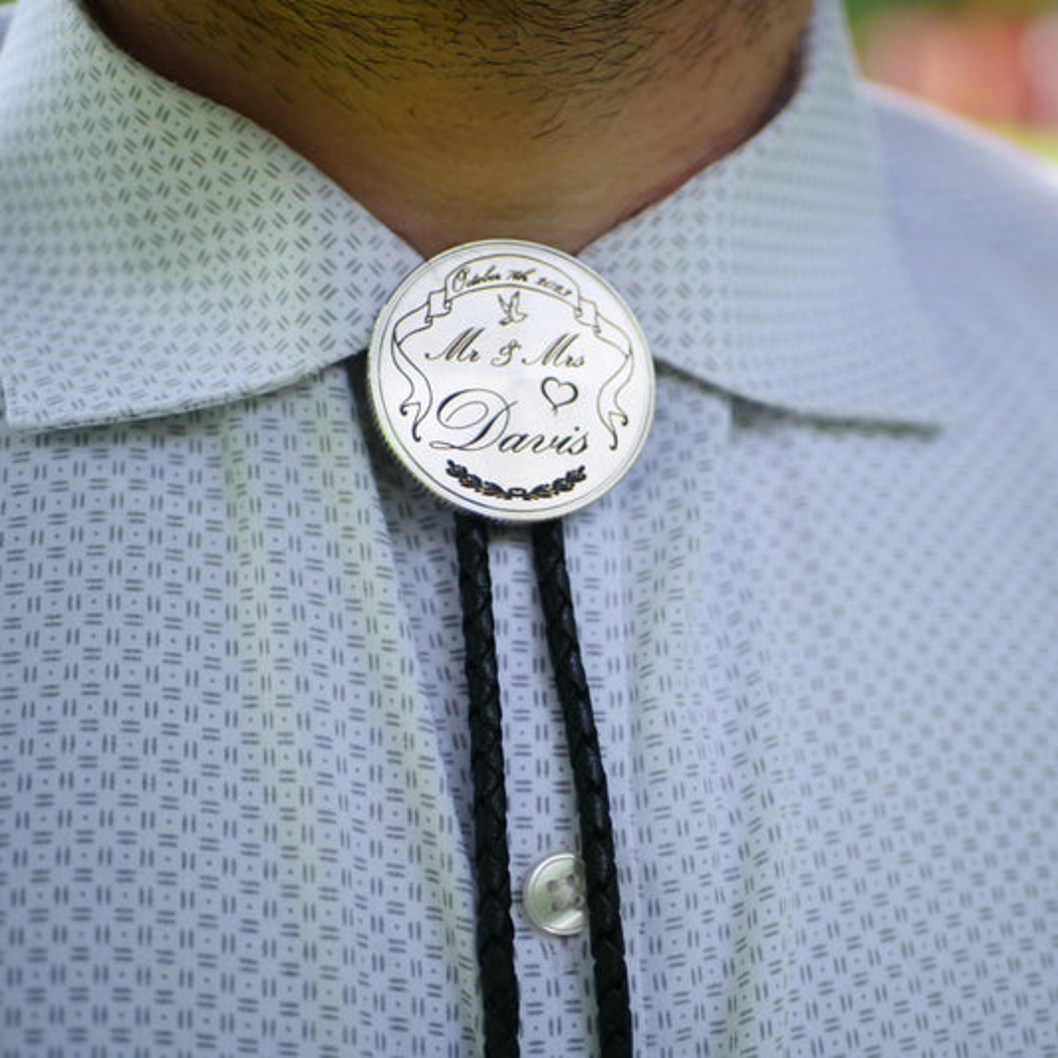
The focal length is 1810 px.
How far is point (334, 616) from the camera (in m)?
0.241
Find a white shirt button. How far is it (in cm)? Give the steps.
Pixel: (556, 896)
Edge pixels: (556, 935), (558, 852)
Apparent size = √((558 − 556)² + (935 − 852)²) = 83 px
Real size ≈ 1.1 cm
Depth = focal length × real size ÷ apparent size = 1810 × 1.1 ÷ 83 = 24.0 cm
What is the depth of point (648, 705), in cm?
24.4
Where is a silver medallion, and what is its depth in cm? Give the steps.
Pixel: (511, 380)
Edge pixels: (396, 292), (626, 469)
Apparent size = √((626 − 396)² + (469 − 292)²) = 290 px
Real size ≈ 4.0 cm
Depth = focal length × real size ÷ apparent size = 1810 × 4.0 ÷ 290 = 25.0 cm
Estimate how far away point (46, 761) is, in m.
0.231
